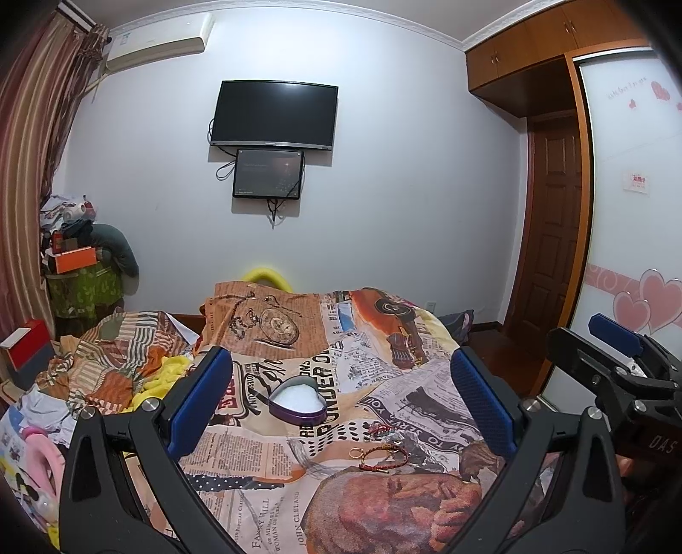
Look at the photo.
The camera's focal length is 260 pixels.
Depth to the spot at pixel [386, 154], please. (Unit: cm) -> Approximately 156.9 cm
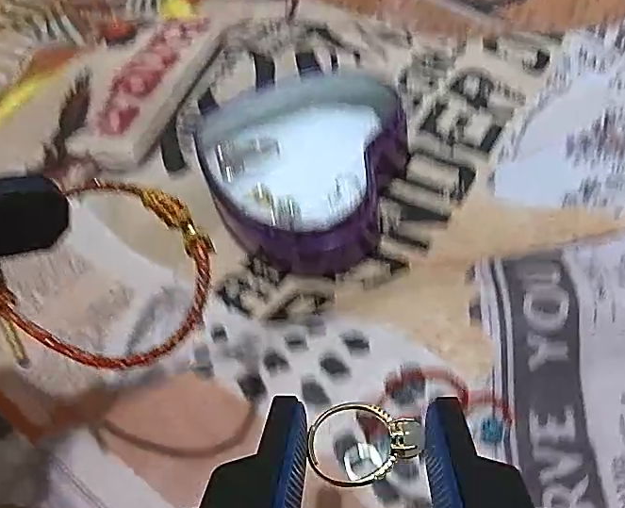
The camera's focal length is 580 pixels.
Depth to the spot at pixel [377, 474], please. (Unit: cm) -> Approximately 15.8 cm
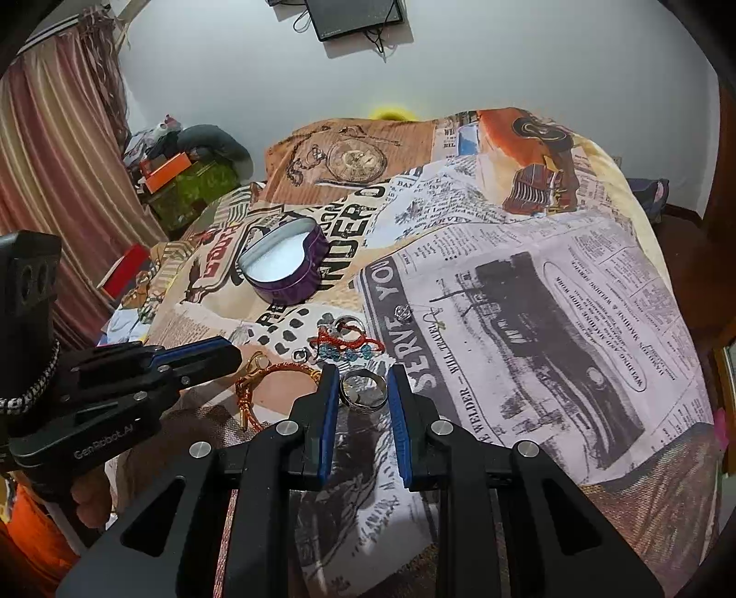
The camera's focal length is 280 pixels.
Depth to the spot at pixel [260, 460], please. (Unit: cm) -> Approximately 6.3 cm
